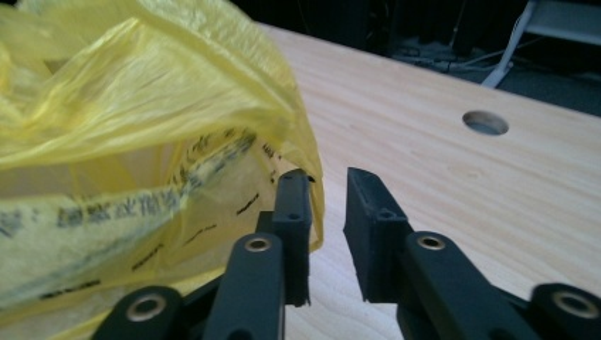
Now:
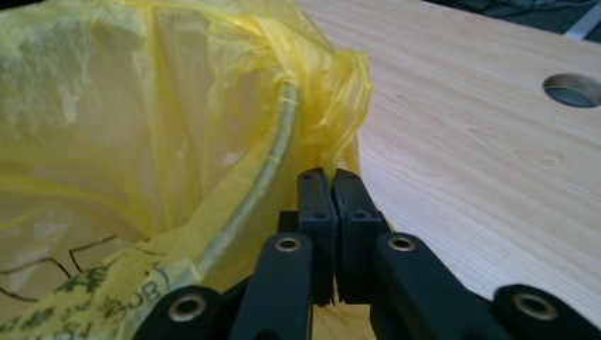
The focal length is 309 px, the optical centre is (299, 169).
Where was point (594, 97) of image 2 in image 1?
[499, 128]
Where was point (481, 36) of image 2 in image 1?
[413, 81]
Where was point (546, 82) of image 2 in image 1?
[464, 117]
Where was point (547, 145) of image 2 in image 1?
[471, 163]
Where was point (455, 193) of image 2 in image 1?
[404, 202]
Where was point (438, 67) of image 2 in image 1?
[382, 103]
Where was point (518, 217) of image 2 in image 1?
[455, 218]
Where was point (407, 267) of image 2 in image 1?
on the gripper
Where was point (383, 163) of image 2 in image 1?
[342, 179]
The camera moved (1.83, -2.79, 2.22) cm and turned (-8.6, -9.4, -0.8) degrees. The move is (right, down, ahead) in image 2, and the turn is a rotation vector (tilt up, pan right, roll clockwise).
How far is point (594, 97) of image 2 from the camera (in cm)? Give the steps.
Match in image 1: (499, 128)
Lens distortion: small
With the camera's turn undone = (499, 128) rotated by (8.6, 9.4, 0.8) degrees = (590, 74)
Shift in y = 74 − 97 = -23 px
Pixels from centre = 74 − 169 = -95 px
Depth = (focal length × move down − pixels from centre × move ahead) ÷ shift = (309 × (-2.79) − (-95) × 2.22) ÷ (-23) = (-862.11 − (-210.9)) ÷ (-23) = -651.21 ÷ (-23) = 28.3 cm
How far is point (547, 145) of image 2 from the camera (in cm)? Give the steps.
Match in image 1: (471, 163)
Lens distortion: small
With the camera's turn undone = (471, 163) rotated by (8.6, 9.4, 0.8) degrees = (549, 116)
Shift in y = 116 − 145 = -29 px
Pixels from centre = 116 − 169 = -53 px
Depth = (focal length × move down − pixels from centre × move ahead) ÷ shift = (309 × (-2.79) − (-53) × 2.22) ÷ (-29) = (-862.11 − (-117.66)) ÷ (-29) = -744.45 ÷ (-29) = 25.7 cm
